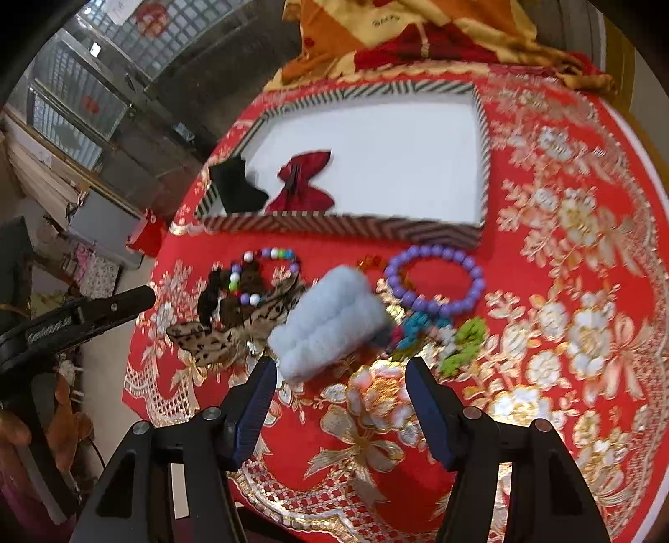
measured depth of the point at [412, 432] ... 15.5 cm
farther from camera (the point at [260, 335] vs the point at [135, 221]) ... The point at [135, 221]
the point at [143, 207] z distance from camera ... 187.5 cm
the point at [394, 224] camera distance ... 17.9 cm
